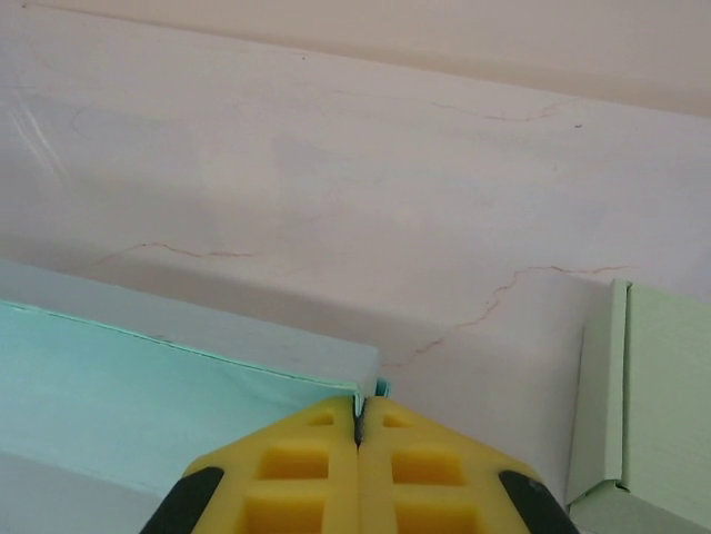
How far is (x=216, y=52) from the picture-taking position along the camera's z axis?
0.444m

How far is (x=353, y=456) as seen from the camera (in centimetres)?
6.7

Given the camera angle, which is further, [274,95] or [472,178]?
[274,95]

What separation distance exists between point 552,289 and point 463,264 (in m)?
0.054

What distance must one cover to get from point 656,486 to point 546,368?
78 mm

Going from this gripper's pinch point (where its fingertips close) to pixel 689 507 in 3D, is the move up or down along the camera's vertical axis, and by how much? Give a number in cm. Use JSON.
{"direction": "down", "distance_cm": 4.7}

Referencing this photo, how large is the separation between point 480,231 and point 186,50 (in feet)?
1.187

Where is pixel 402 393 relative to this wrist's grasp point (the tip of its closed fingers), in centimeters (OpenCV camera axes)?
(2.3, 2.8, 12.0)

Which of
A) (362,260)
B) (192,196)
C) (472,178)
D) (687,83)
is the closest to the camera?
(362,260)

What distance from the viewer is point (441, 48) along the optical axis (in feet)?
1.385

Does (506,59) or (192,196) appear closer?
(192,196)

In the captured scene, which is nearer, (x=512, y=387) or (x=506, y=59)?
(x=512, y=387)

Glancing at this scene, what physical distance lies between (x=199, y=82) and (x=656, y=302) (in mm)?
396

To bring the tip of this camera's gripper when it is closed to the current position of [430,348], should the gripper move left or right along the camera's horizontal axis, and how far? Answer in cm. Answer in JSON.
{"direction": "right", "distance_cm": 3.9}

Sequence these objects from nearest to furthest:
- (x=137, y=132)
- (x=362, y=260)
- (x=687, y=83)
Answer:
(x=362, y=260), (x=137, y=132), (x=687, y=83)

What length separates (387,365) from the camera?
0.730ft

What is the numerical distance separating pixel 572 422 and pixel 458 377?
0.185 ft

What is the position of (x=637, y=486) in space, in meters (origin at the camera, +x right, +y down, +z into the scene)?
(0.098, 0.076, 0.149)

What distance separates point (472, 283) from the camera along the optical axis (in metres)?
0.259

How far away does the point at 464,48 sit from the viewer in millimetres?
416

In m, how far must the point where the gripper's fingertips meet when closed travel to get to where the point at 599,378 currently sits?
0.143

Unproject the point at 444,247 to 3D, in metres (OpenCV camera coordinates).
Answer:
(0.058, -0.012, 0.278)

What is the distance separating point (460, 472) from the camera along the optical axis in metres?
0.065

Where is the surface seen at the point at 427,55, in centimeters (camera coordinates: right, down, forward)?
(7.3, -21.0, 43.0)

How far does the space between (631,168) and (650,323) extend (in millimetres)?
194

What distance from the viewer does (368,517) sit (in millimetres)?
54

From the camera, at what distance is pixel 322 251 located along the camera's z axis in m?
0.272
